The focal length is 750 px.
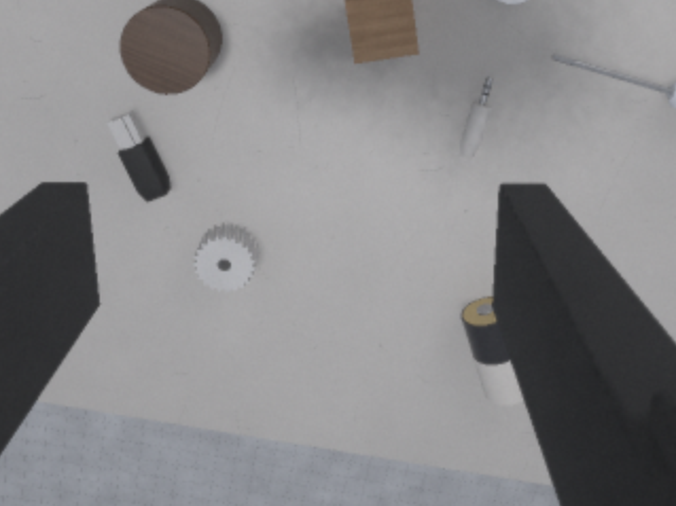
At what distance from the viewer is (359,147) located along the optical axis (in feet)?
1.202

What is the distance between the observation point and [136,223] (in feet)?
1.274

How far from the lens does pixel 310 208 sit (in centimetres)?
38.3

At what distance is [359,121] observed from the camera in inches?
14.18

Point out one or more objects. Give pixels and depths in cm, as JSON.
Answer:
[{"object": "block", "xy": [382, 22], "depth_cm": 30.6}, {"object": "battery", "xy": [490, 354], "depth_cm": 39.1}, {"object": "cylinder", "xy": [170, 45], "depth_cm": 31.2}, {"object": "gear", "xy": [225, 257], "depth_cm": 37.7}, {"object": "plug", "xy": [140, 157], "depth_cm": 35.7}]

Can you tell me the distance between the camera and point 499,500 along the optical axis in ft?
4.816

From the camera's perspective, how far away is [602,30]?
337 millimetres
